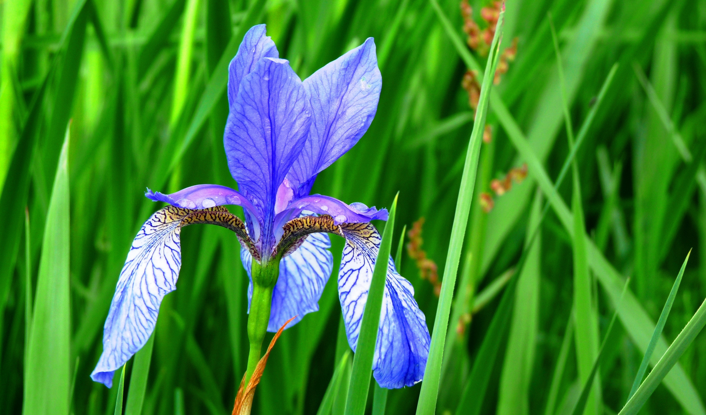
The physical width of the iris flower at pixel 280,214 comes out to 7.4 centimeters.
